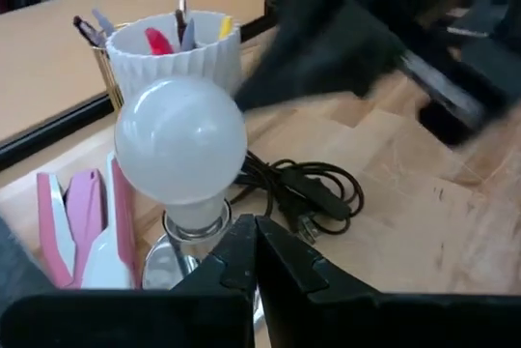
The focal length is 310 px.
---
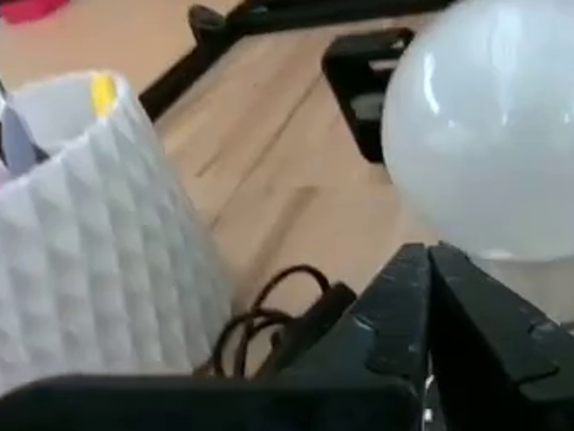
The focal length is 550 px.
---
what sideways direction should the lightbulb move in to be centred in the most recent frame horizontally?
left
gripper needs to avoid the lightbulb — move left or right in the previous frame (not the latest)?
right
